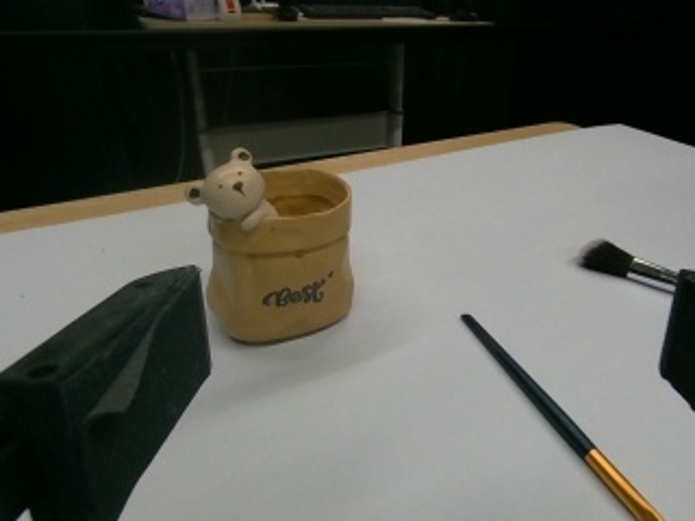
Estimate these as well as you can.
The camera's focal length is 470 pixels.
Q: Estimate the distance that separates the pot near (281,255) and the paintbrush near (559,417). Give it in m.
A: 0.156 metres
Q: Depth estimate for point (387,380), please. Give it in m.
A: 0.243 metres
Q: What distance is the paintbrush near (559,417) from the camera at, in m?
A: 0.214 metres
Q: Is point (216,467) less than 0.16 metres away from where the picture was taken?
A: no
